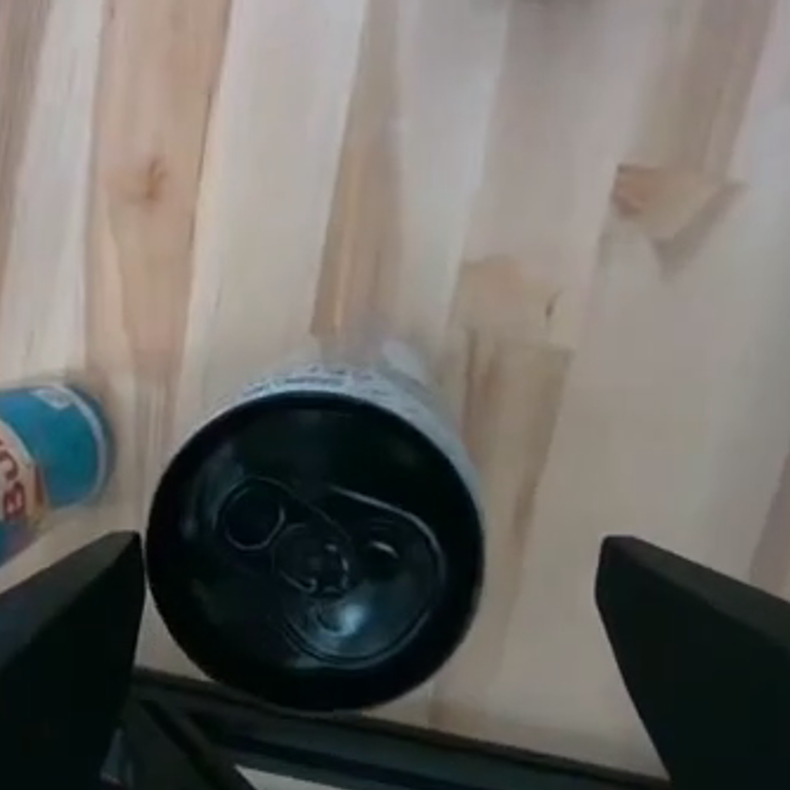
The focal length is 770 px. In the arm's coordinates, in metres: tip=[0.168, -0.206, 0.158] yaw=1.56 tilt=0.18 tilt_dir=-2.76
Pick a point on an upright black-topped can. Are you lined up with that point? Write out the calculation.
Upright black-topped can: at (318, 561)
Going straight down, the gripper lands at: (372, 548)
Error right in the image: about -0.009 m
Error up in the image: about -0.002 m
Image right, in the arm's axes = (cos(yaw), sin(yaw)) = (cos(1.56), sin(1.56)) = (0.011, 1.000)
Image up, in the arm's axes = (-sin(yaw), cos(yaw)) = (-1.000, 0.011)
Move = error right * image right + error up * image up = -0.009 * (0.011, 1.000) + (-0.002) * (-1.000, 0.011) = (0.002, -0.009) m
Goal = tip + move = (0.168, -0.206) + (0.002, -0.009) = (0.170, -0.215) m
Distance to move = sqrt(0.002^2 + (-0.009)^2) = 0.009 m
Lined up (within 0.02 m)? 0.009 < 0.02, so yes
